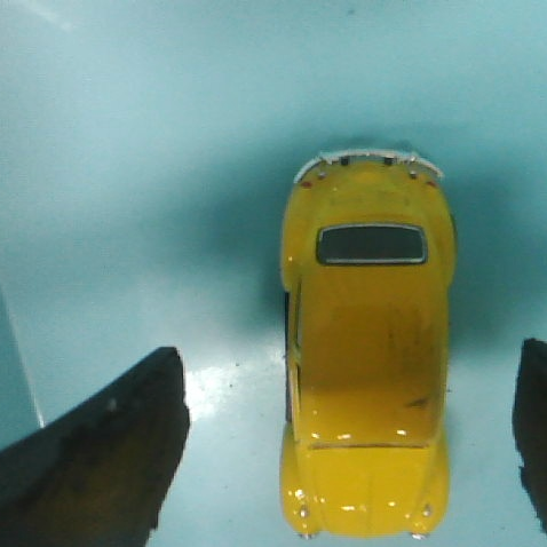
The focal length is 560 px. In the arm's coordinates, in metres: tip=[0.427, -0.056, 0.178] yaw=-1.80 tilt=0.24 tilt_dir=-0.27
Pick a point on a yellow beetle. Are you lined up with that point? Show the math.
Yellow beetle: at (365, 356)
Going straight down, the gripper lands at: (345, 400)
Error right in the picture ≈ 0.004 m
Error up in the picture ≈ 0.009 m
Picture right, in the arm's axes = (cos(yaw), sin(yaw)) = (cos(-1.80), sin(-1.80)) = (-0.227, -0.974)
Picture up, in the arm's axes = (-sin(yaw), cos(yaw)) = (0.974, -0.227)
Move = error right × picture right + error up × picture up = 0.004 × (-0.227, -0.974) + 0.009 × (0.974, -0.227) = (0.008, -0.006) m
Goal = tip + move = (0.427, -0.056) + (0.008, -0.006) = (0.435, -0.062) m
Length of the move = √(0.008² + (-0.006)²) = 0.010 m
Lined up (within 0.02 m)? 0.010 < 0.02, so yes
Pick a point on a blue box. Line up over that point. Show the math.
Blue box: at (153, 139)
Going straight down, the gripper lands at: (345, 400)
Error right in the picture ≈ -0.053 m
Error up in the picture ≈ 0.056 m
Picture right, in the arm's axes = (cos(yaw), sin(yaw)) = (cos(-1.80), sin(-1.80)) = (-0.227, -0.974)
Picture up, in the arm's axes = (-sin(yaw), cos(yaw)) = (0.974, -0.227)
Move = error right × picture right + error up × picture up = -0.053 × (-0.227, -0.974) + 0.056 × (0.974, -0.227) = (0.067, 0.039) m
Goal = tip + move = (0.427, -0.056) + (0.067, 0.039) = (0.494, -0.017) m
Length of the move = √(0.067² + 0.039²) = 0.078 m
Lined up to begin with (within 0.02 m)? 0.078 ≥ 0.02, so no
